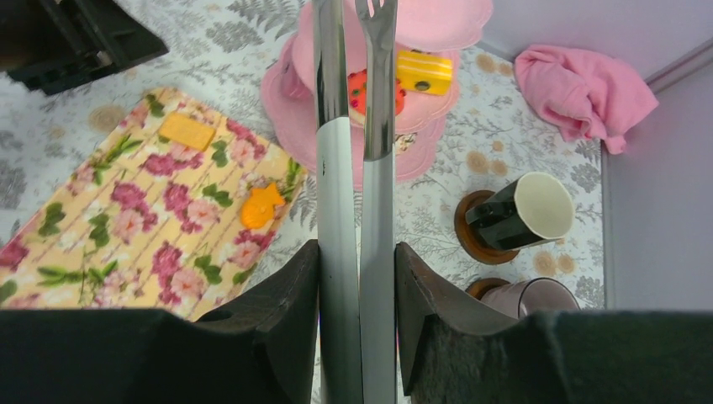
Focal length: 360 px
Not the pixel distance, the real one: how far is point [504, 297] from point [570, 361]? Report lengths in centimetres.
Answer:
43.3 centimetres
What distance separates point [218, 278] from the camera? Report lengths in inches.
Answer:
15.7 inches
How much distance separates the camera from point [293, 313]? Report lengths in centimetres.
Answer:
8.6 centimetres
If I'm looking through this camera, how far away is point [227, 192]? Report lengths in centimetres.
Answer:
42.9 centimetres
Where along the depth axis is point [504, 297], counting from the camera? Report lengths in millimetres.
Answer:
426 millimetres
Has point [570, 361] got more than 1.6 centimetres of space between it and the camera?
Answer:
Yes
